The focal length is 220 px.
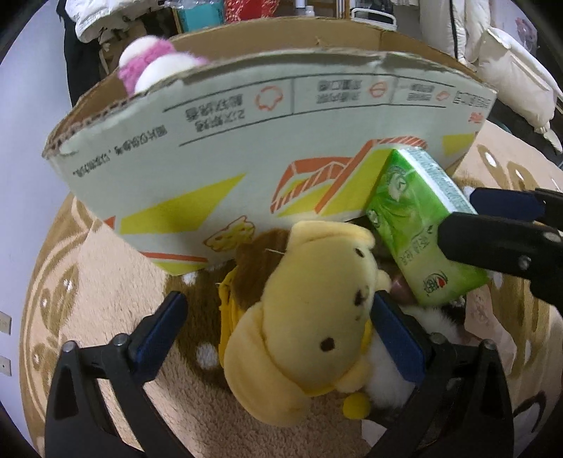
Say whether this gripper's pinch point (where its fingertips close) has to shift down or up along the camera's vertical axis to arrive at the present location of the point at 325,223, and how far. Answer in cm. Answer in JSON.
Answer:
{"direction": "up", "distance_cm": 3.8}

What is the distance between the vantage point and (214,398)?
0.092m

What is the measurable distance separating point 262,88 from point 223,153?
24 mm

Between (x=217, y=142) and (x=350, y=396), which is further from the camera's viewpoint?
(x=350, y=396)

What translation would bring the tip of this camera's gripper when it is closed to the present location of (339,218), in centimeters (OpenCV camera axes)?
(3.8, -4.2, 0.3)

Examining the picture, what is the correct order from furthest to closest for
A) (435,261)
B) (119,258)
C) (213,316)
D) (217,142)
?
(119,258)
(213,316)
(435,261)
(217,142)

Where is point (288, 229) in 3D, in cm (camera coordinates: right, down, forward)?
(0.6, 0.0, 12.3)

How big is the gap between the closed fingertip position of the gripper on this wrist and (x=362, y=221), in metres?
0.074

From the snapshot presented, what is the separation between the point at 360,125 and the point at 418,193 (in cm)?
4.2

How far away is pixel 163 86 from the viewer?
3.8 cm

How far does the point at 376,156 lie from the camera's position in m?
0.091

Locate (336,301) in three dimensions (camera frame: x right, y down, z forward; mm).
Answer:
(24, 29, 83)

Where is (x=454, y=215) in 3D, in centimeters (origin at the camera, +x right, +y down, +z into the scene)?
(6.8, -0.6, 6.4)

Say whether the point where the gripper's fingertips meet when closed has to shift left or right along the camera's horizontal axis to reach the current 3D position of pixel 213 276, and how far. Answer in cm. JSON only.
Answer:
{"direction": "left", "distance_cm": 4.1}

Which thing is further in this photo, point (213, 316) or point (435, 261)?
point (213, 316)

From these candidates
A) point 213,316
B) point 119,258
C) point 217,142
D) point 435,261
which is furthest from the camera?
point 119,258

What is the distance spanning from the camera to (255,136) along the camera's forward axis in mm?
63

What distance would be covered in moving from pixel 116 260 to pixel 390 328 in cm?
19.2

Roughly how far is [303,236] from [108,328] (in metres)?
0.155

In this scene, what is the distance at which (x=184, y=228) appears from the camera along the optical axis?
0.294 ft

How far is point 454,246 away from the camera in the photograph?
6.4cm

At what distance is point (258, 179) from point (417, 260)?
88 mm

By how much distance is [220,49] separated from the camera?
0.127 m

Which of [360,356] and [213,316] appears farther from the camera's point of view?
[213,316]

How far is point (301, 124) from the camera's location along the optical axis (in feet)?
0.212

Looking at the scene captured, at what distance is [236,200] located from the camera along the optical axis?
87mm

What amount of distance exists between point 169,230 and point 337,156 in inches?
3.09
